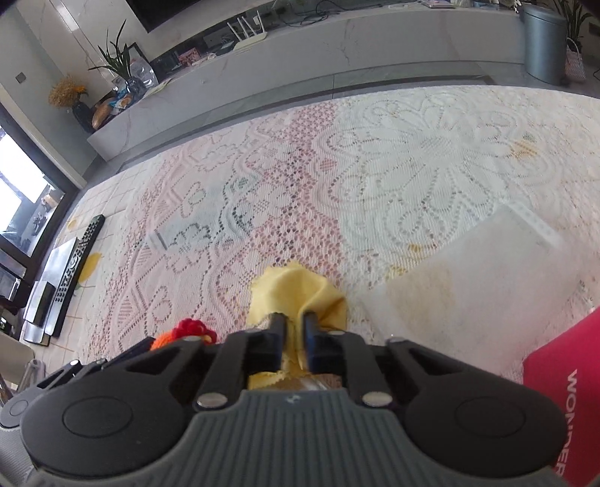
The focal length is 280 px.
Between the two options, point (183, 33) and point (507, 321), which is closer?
point (507, 321)

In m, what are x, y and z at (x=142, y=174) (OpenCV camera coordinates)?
(-0.269, -0.141, 0.428)

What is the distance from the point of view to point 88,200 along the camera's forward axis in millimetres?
508

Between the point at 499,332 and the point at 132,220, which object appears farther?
the point at 132,220

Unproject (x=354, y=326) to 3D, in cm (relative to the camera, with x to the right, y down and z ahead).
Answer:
(3.7, 4.6, 17.4)

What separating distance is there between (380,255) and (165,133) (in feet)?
6.375

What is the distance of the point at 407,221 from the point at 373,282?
0.055 metres

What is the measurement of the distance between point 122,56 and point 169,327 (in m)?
2.082

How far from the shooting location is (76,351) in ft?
0.853

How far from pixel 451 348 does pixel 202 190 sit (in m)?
0.296

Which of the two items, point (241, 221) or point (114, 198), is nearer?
point (241, 221)

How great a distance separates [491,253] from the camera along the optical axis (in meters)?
0.160

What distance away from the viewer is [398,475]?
34 mm

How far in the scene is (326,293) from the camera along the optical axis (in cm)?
13.9

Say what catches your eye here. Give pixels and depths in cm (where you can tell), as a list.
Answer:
- translucent white bag [479,285]: 15.4 cm
- yellow cloth [296,290]: 14.6 cm
- red box [565,393]

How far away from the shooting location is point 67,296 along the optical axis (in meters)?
0.320

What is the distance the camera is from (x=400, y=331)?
0.161m

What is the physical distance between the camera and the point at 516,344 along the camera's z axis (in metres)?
0.126
